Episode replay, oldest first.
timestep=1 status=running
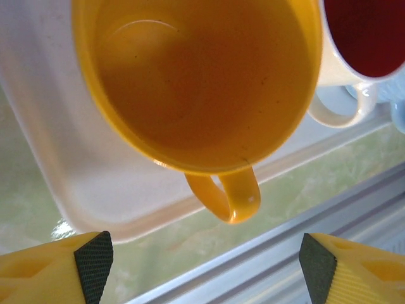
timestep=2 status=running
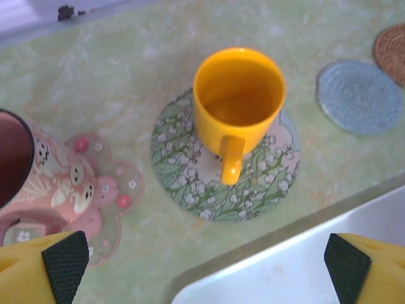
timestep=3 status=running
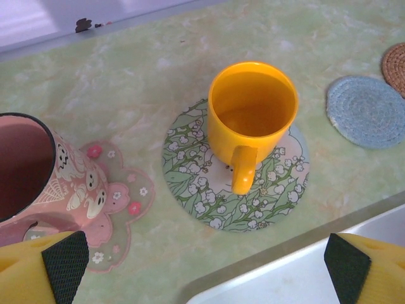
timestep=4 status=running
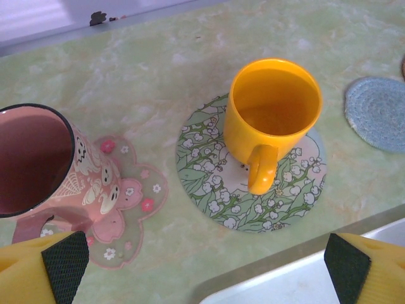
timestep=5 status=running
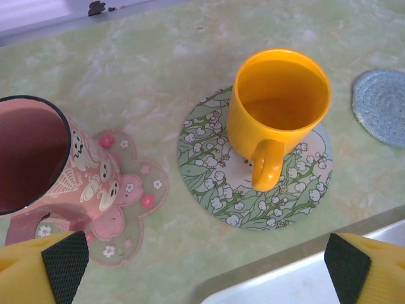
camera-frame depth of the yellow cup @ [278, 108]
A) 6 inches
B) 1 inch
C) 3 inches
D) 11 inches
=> D) 11 inches
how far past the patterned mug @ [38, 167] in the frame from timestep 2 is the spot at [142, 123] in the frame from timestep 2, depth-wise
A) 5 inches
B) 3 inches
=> A) 5 inches
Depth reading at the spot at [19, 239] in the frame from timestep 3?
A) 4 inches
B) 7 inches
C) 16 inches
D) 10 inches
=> B) 7 inches
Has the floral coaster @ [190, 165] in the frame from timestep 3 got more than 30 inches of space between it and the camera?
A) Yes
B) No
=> B) No
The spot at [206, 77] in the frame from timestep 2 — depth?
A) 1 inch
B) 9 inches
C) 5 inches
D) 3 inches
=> B) 9 inches
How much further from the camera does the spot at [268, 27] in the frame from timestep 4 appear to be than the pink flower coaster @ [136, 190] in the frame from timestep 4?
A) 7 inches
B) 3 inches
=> B) 3 inches
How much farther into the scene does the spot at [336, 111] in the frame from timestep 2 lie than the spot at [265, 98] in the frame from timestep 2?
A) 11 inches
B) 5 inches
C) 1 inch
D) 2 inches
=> D) 2 inches
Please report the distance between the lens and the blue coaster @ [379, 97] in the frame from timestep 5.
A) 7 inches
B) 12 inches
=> B) 12 inches
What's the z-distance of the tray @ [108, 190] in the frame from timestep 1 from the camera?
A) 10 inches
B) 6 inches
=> B) 6 inches
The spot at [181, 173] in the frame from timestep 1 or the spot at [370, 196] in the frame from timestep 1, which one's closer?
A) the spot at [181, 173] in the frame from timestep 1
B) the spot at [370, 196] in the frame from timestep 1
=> A) the spot at [181, 173] in the frame from timestep 1
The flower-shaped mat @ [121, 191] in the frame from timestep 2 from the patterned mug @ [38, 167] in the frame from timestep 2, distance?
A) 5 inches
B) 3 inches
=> A) 5 inches
